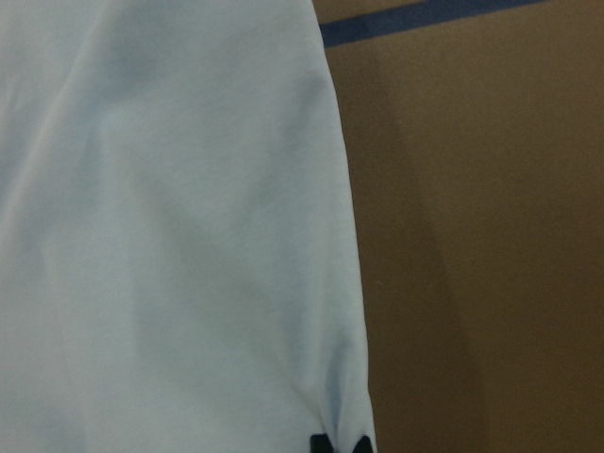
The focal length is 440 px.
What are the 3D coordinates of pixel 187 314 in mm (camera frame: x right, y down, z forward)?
(-47, 37, 179)

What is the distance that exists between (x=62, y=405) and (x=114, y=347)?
3.7 cm

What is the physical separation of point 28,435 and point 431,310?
0.598 ft

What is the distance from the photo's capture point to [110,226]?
0.188 meters

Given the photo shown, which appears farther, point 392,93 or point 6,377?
point 6,377

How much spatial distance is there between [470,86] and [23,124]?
0.194 meters

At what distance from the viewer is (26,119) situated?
0.198 m

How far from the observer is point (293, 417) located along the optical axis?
0.536 ft

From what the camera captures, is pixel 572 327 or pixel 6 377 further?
pixel 6 377

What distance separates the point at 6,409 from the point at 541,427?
0.222 m

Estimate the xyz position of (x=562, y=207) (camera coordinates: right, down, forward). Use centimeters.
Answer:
(9.4, -0.7, 15.8)

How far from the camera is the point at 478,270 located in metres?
0.163

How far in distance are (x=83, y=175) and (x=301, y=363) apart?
123mm

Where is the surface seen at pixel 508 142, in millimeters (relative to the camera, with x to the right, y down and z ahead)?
(76, -31, 162)

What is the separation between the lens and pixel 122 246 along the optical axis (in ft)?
0.610

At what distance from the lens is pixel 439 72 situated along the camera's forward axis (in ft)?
0.549

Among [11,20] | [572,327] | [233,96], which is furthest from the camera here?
[11,20]

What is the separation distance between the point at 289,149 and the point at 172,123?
0.172ft

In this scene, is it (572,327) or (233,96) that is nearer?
(572,327)

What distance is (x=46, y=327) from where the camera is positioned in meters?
0.192

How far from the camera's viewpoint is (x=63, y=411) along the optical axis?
18.8 cm

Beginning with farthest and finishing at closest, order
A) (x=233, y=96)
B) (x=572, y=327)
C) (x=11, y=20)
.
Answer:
(x=11, y=20), (x=233, y=96), (x=572, y=327)

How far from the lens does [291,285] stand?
0.554 feet
